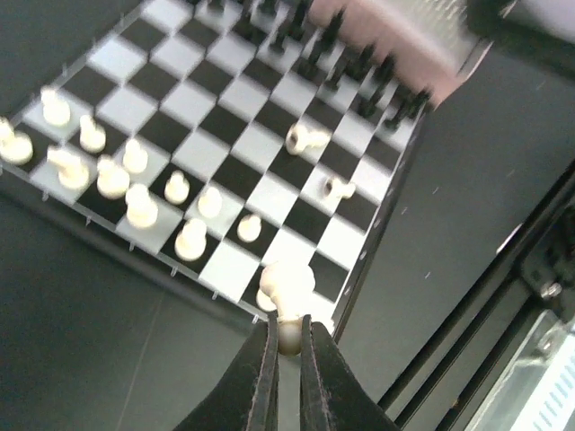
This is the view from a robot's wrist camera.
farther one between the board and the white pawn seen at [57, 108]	board
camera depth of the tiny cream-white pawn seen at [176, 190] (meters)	0.24
